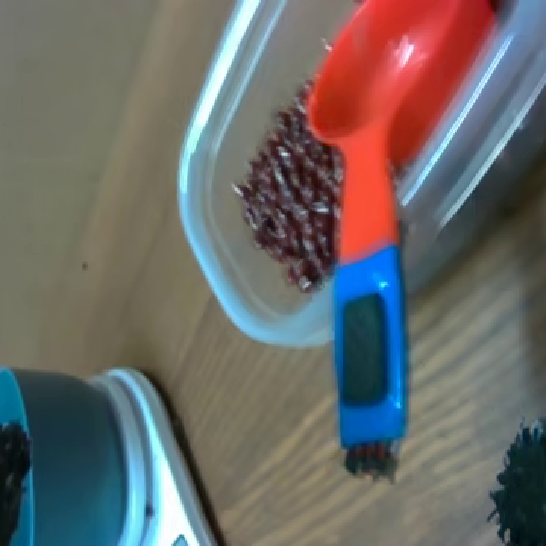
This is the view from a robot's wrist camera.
**What left/right and up/down correction puts the orange scoop at [408, 43] dead ahead of the jaws, in inches?**
Right 2in, then up 3in.

**After a 3in push forward along its pointing axis, is the end effector still shy of the orange scoop at [408, 43]? Reply YES or NO.**
YES.

